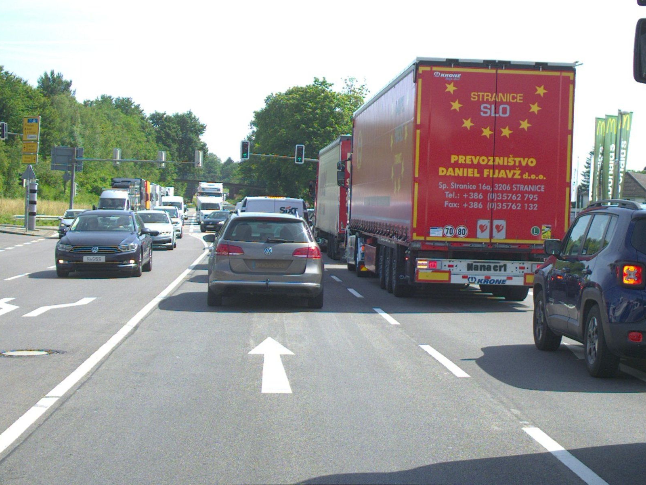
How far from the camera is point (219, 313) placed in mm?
19599

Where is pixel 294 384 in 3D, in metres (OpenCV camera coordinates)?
(-0.24, 1.21, 11.87)

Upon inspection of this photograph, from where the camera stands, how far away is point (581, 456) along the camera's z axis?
342 inches

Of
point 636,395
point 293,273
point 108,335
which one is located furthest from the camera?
point 293,273

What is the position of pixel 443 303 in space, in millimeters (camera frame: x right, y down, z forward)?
(1990, 1002, 22758)

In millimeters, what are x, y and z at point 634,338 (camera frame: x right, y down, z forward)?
(2737, 840, 12162)

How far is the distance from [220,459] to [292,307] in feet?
40.7

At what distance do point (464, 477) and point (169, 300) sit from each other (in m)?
14.0

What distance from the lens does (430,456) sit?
28.0ft

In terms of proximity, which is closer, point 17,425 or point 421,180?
point 17,425

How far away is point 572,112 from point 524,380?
10.5m

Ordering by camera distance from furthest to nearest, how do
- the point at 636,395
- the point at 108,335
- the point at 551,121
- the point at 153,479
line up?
the point at 551,121 → the point at 108,335 → the point at 636,395 → the point at 153,479

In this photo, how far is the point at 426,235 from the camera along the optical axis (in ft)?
72.4

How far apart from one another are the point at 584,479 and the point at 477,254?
18.0 meters

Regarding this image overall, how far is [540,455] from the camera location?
28.2 ft

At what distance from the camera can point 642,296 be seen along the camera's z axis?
12.2 metres

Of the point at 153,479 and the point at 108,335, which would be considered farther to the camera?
the point at 108,335

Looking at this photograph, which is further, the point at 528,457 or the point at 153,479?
the point at 528,457

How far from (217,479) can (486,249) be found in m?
18.4

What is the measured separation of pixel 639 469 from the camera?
8.19 m

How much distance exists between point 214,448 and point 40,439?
1.17 meters

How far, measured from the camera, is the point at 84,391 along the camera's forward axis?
11.3 meters

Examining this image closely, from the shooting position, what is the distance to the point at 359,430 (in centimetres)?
962
